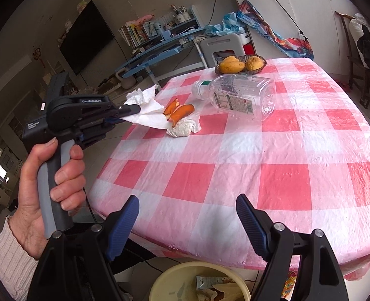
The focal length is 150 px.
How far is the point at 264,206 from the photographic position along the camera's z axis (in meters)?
0.12

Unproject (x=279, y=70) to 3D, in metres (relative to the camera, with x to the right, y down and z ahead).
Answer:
(0.229, -0.199, 0.279)

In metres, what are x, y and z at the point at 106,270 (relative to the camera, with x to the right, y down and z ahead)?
(-0.034, 0.050, 0.042)

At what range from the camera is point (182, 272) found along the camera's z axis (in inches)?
10.52

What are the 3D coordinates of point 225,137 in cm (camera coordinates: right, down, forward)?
(5.7, -1.9, 20.5)

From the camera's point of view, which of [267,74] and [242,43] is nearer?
[267,74]

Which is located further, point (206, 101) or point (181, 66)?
point (181, 66)

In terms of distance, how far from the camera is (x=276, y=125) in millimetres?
179

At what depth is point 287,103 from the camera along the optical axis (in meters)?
0.20

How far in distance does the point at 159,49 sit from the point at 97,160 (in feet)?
4.00

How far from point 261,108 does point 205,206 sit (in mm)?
142

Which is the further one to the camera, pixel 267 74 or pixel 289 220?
pixel 267 74

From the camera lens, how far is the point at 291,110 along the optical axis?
0.18 metres

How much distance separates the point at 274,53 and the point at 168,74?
3.259 ft

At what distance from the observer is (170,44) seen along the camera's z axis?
2.779 ft

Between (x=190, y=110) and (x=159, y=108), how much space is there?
5.3 centimetres

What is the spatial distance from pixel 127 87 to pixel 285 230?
1.70 metres

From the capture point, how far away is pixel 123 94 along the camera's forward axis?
4.918ft

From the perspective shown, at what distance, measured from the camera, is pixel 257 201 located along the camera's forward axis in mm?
126

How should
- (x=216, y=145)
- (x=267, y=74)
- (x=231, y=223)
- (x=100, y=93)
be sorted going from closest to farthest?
(x=231, y=223) < (x=216, y=145) < (x=267, y=74) < (x=100, y=93)

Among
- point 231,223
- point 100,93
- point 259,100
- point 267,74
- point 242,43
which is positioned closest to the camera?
point 231,223

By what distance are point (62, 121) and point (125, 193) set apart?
137 millimetres

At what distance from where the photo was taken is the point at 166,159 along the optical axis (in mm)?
224
